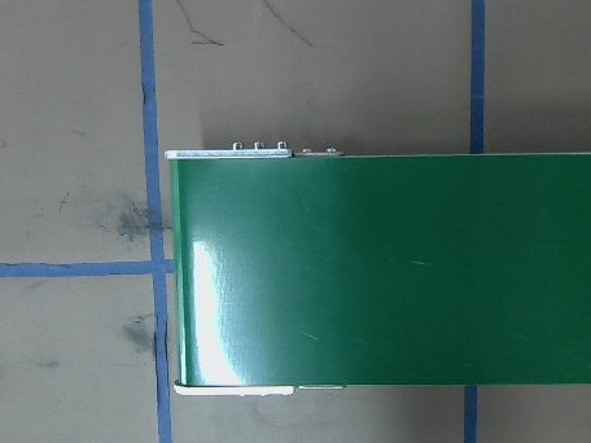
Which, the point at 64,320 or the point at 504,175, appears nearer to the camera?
the point at 504,175

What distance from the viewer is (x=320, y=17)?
0.445 m

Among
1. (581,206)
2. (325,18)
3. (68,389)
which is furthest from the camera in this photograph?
(68,389)

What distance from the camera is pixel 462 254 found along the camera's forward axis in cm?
38.2

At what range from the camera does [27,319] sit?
0.473 metres

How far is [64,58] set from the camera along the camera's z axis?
1.498ft

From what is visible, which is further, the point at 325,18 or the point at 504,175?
the point at 325,18

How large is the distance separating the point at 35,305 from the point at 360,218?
0.882ft

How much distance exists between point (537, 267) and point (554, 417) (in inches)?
6.04

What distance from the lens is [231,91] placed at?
0.452 metres

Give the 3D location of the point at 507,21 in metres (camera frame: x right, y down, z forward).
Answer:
(0.154, -0.145, 0.438)

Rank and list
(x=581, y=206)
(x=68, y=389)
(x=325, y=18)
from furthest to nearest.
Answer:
(x=68, y=389), (x=325, y=18), (x=581, y=206)

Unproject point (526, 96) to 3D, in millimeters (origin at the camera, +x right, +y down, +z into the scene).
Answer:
(170, -92, 441)

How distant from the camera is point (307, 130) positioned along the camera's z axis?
451 millimetres

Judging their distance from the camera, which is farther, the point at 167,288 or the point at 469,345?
the point at 167,288

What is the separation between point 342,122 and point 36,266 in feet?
0.854

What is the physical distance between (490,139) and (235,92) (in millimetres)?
193

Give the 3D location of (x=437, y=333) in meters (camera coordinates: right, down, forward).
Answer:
(0.093, 0.073, 0.385)

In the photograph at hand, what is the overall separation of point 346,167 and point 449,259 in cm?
8.9

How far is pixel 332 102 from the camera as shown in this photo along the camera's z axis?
1.473 feet

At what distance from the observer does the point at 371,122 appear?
1.471 ft

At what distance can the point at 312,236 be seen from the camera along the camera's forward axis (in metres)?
0.388

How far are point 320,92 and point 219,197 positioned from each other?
0.120 metres
